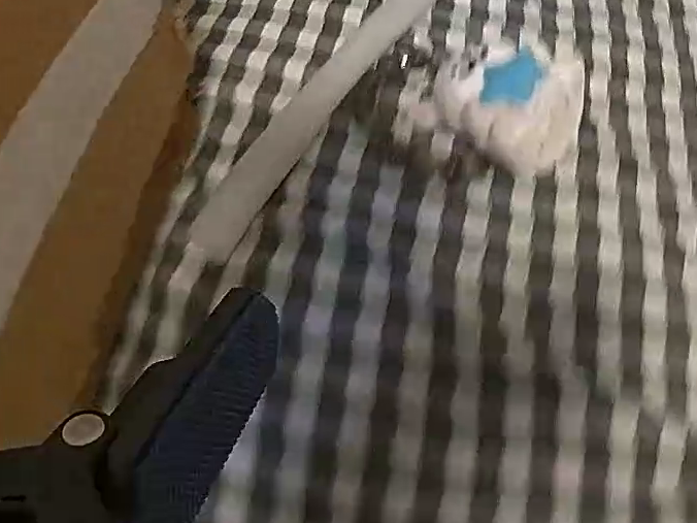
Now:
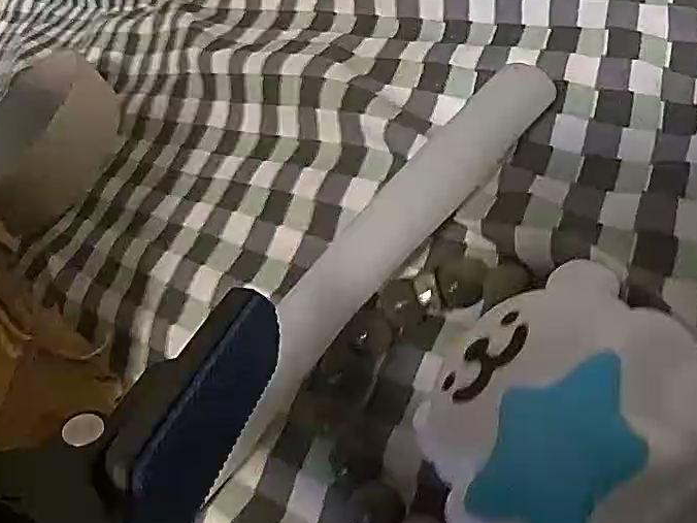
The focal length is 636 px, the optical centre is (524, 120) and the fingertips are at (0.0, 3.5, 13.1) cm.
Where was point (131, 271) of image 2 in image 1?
[193, 56]
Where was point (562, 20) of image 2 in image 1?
out of view
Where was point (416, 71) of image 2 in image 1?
out of view
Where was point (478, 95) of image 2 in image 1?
out of view
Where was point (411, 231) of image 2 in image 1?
[392, 34]
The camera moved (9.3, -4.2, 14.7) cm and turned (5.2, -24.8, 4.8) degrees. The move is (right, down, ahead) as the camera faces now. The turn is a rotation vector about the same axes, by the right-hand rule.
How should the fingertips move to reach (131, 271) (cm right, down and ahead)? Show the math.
Same point in image 1: (193, 56)
Lens distortion: noticeable, but triangulation still works here
With the camera's turn undone = (193, 56) rotated by (-5.2, 24.8, -4.8) degrees = (493, 133)
Parallax in x = 493 - 131 = 362 px
Pixels from centre = 493 - 524 = -31 px
Depth = (focal length * move right - pixels from centre * move ahead) / parallax = (636 * 9.3 - (-31) * 14.7) / 362 = (5914.8 - (-455.7)) / 362 = 6370.5 / 362 = 17.6 cm
Right of the camera ≈ -12.9 cm
Down from the camera ≈ 5.0 cm
Offset = (right, down, depth) - fingertips = (-12.9, 5.0, 17.6) - (0.0, 3.5, 13.1) = (-12.9, 1.5, 4.5) cm
Would closing now pinch that exact spot? no
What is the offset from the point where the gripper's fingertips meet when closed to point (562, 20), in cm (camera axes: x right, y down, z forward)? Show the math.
Same point in image 1: out of view, so can't triangulate
Depth ≈ 18.7 cm
Right of the camera = (x - centre x) * depth / focal length = (562 - 524) * 18.7 / 636 = 1.1 cm
Down from the camera = (y - centre y) * depth / focal length = (20 - 120) * 18.7 / 636 = -2.9 cm
Offset = (right, down, depth) - fingertips = (1.1, -2.9, 18.7) - (0.0, 3.5, 13.1) = (1.1, -6.4, 5.6) cm
Would closing now pinch that exact spot? no
